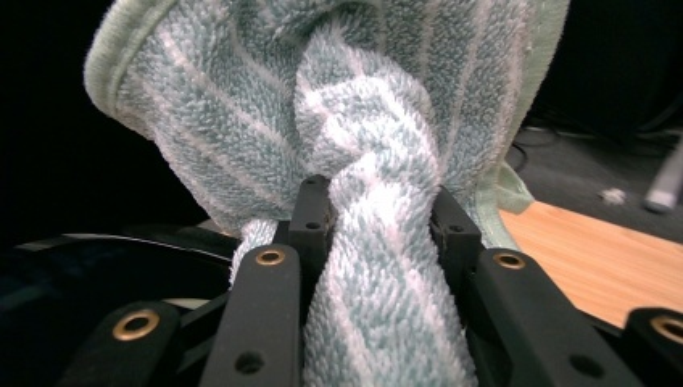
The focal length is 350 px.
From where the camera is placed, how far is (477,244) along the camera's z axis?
3.01 inches

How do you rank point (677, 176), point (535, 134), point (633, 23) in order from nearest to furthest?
point (633, 23) < point (677, 176) < point (535, 134)

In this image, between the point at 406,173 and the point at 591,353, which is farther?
the point at 406,173

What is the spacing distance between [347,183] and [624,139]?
165.0cm

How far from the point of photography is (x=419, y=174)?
0.08 metres

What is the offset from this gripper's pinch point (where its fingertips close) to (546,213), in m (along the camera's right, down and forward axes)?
(0.236, 0.018, 0.302)

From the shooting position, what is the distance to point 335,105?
87mm

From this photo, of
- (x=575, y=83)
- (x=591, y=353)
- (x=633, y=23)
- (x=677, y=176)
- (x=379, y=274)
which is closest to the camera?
(x=591, y=353)

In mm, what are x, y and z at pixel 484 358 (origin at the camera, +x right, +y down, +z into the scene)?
(27, 31, 65)

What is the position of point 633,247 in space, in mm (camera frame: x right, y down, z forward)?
(300, 56, 356)

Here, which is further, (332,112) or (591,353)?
(332,112)

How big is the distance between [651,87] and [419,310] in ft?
5.05

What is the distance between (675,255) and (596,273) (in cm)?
8.0

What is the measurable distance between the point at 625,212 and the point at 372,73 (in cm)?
150.6

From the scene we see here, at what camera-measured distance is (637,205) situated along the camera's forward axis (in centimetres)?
123.2

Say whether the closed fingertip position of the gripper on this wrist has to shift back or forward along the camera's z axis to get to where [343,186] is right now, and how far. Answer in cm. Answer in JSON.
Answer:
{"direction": "back", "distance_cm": 3.0}

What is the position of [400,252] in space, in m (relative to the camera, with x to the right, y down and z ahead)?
(0.012, 0.012, 0.072)

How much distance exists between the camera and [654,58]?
1.12 m

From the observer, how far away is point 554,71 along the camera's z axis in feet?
5.17

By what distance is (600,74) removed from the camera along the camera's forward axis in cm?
134.0

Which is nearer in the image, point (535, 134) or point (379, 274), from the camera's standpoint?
point (379, 274)

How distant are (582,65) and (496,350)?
174.5 cm

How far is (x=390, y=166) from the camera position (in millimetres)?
81

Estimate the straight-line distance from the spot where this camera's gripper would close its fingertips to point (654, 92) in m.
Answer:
1.52

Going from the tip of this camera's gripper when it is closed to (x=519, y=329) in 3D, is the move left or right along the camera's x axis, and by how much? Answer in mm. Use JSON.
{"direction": "right", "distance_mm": 19}

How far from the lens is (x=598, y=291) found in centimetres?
32.4

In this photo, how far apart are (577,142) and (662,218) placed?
52.4 centimetres
